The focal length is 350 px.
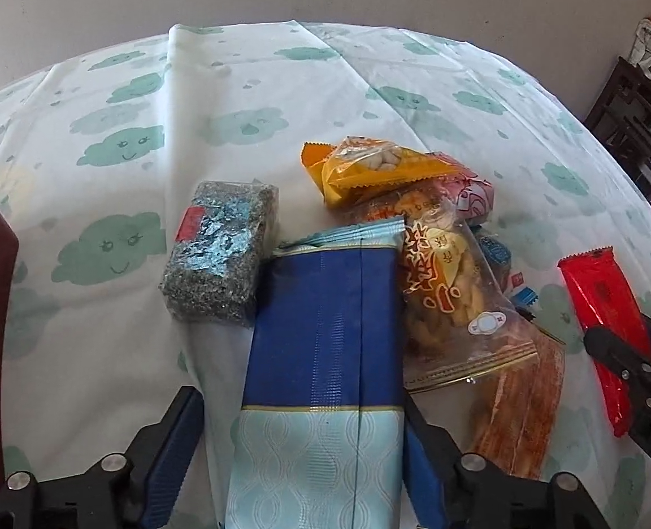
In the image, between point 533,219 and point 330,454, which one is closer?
point 330,454

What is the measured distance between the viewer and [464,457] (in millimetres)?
75

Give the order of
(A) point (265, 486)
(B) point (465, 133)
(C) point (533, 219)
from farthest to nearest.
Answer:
(B) point (465, 133)
(C) point (533, 219)
(A) point (265, 486)

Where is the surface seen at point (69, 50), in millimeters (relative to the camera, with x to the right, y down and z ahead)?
(-740, -689, 692)

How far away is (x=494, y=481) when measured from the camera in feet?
0.211

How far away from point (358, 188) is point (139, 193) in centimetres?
12.1

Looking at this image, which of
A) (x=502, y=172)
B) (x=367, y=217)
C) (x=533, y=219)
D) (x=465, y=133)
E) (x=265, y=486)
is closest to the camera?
(x=265, y=486)

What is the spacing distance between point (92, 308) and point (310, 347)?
101mm

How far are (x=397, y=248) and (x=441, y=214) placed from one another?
30 millimetres

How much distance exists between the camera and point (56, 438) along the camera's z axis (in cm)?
9.4

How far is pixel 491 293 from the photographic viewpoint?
0.406ft

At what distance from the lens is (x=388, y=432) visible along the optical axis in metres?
0.090

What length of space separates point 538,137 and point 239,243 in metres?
0.342

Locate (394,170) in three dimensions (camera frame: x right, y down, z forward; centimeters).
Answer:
(3.0, -4.1, 14.8)

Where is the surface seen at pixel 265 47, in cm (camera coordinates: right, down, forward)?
(-5.8, -23.7, 32.2)

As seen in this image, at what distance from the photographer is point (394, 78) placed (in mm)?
309

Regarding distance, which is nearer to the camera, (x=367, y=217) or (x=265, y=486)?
(x=265, y=486)

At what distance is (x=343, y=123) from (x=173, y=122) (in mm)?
117

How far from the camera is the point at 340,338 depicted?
109 millimetres

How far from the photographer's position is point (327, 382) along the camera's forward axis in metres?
0.102

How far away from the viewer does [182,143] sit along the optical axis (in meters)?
0.195

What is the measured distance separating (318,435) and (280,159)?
0.159 meters

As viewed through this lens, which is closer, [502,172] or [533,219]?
[533,219]
